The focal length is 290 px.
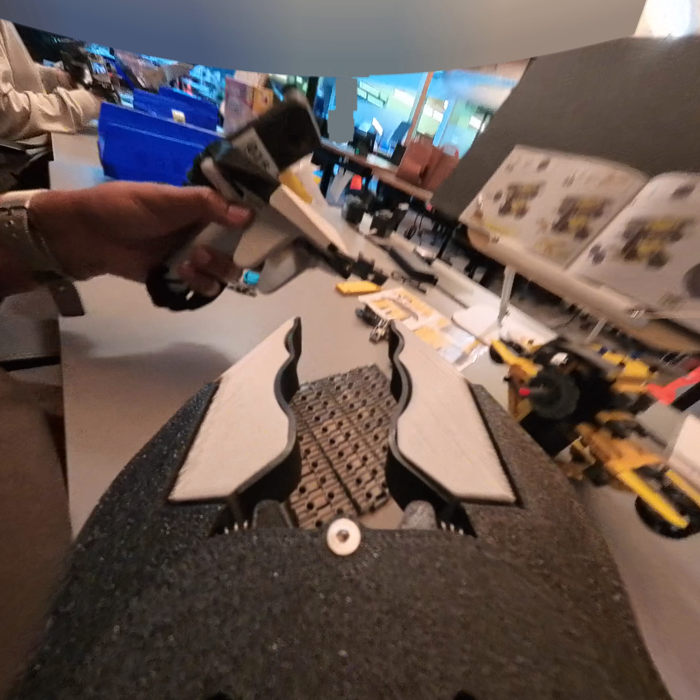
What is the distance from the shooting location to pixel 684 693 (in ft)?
0.583

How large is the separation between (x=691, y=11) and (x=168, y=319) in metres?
5.079

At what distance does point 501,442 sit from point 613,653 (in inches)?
1.48

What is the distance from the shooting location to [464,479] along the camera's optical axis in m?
0.066

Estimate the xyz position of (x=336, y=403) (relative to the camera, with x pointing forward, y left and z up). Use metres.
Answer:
(0.269, 0.013, -0.049)

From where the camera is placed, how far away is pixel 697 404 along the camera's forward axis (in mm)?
1468

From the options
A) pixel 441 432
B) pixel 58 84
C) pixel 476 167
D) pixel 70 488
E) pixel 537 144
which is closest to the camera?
pixel 441 432

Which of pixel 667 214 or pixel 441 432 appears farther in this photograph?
pixel 667 214

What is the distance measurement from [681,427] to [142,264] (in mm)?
737

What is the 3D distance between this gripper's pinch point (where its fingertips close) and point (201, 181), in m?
0.204

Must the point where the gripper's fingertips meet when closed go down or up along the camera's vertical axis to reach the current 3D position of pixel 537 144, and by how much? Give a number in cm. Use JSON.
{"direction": "up", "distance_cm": 28.8}

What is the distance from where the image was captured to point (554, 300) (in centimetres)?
370.0

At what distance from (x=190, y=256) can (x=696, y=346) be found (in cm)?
49.5

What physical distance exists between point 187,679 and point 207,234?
0.242 meters

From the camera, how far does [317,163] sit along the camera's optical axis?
3203 millimetres

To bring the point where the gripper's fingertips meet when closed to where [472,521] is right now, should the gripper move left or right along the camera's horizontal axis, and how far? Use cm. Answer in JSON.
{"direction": "right", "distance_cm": 2.5}

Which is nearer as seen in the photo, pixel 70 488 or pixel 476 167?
pixel 70 488

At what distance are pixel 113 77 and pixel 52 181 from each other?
2139 millimetres

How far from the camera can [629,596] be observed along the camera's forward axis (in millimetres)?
216

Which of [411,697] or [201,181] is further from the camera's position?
[201,181]

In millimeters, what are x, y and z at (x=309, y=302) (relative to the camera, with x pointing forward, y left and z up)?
(414, 57, 67)

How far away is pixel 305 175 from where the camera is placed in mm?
855

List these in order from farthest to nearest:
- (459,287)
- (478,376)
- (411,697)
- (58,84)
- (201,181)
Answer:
(58,84) → (459,287) → (478,376) → (201,181) → (411,697)

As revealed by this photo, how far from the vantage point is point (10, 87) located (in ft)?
2.520

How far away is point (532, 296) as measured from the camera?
11.626 feet

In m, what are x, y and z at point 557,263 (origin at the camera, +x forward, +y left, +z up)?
(0.385, -0.272, 0.114)

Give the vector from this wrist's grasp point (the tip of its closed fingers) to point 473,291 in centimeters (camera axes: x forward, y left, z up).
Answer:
(52.9, -28.7, 12.1)
